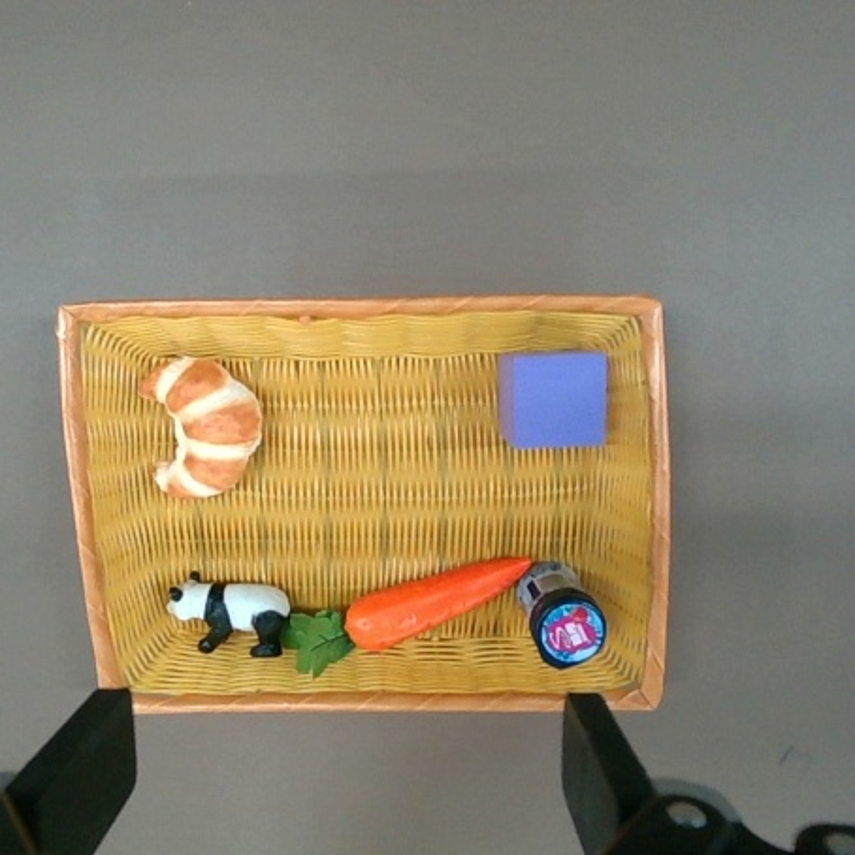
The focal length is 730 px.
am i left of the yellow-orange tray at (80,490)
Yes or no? No.
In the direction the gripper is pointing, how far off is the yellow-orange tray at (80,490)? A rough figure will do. Around 32 cm forward.
